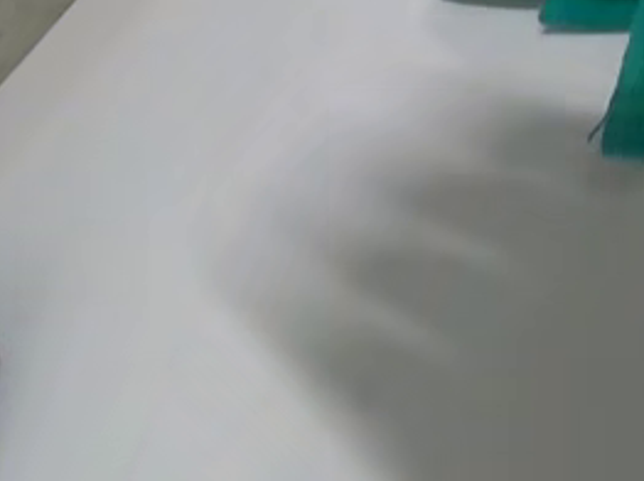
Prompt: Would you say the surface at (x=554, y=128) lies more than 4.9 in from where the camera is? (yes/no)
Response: Yes.

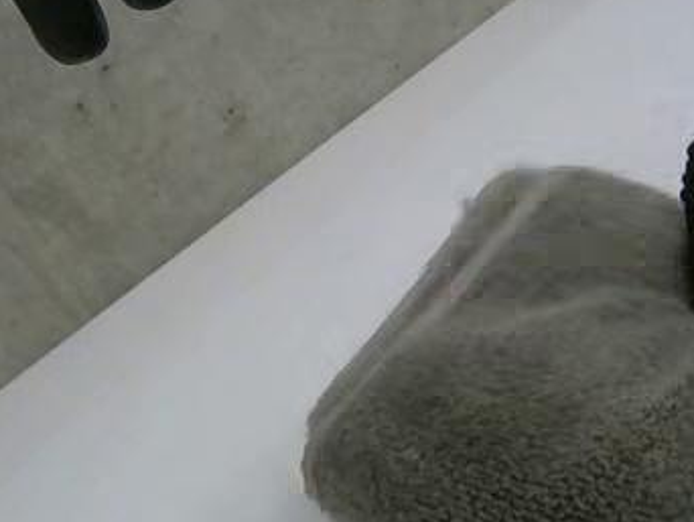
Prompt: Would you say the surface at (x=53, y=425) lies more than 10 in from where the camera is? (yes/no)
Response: Yes.

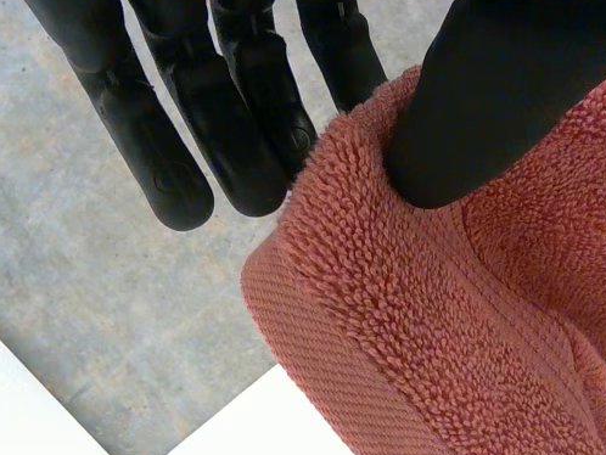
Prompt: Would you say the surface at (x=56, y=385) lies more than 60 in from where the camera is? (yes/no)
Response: No.

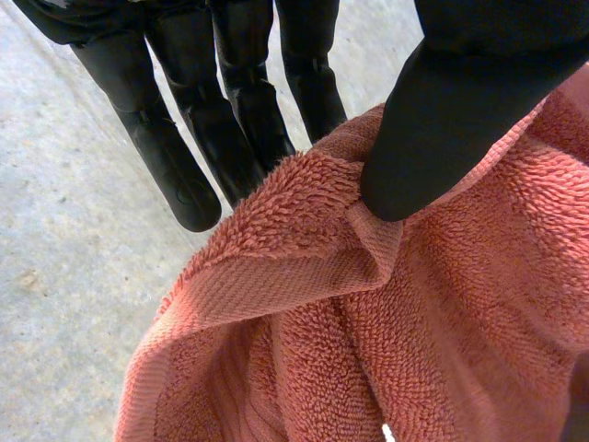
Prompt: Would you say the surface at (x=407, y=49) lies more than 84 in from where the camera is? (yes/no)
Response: No.

